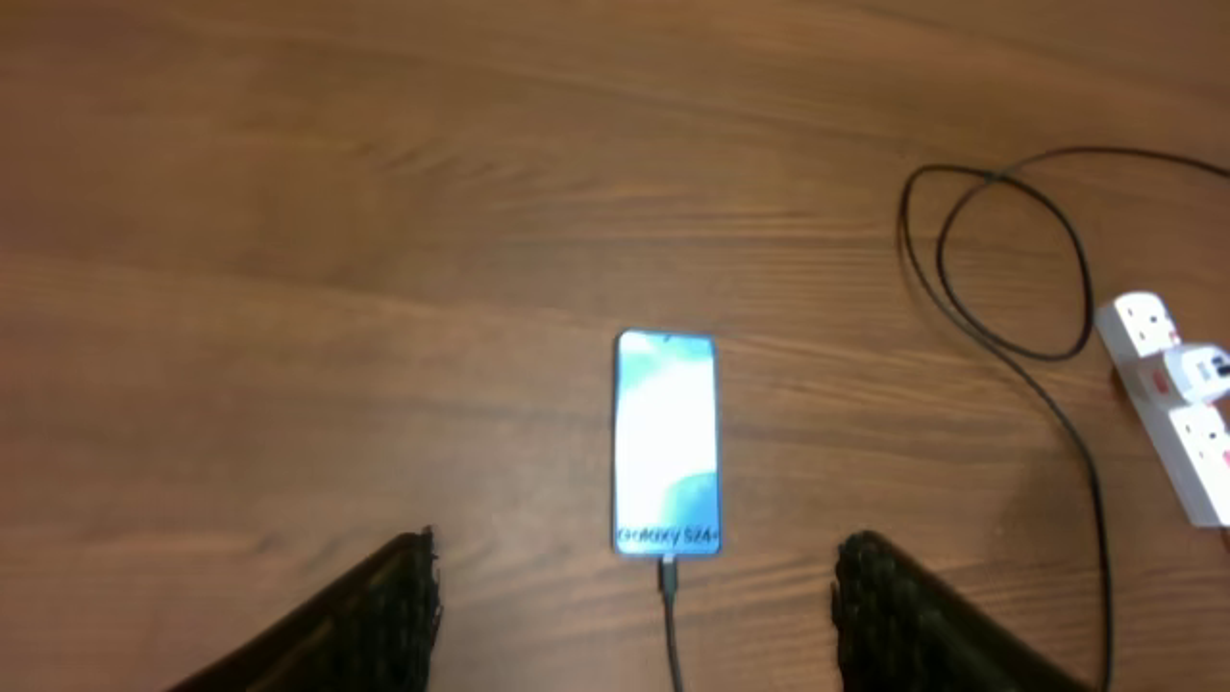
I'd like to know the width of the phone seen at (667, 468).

0.075m.

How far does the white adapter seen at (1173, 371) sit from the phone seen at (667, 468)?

0.437m.

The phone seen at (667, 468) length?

0.156m.

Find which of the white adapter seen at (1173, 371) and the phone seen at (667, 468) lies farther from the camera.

The white adapter.

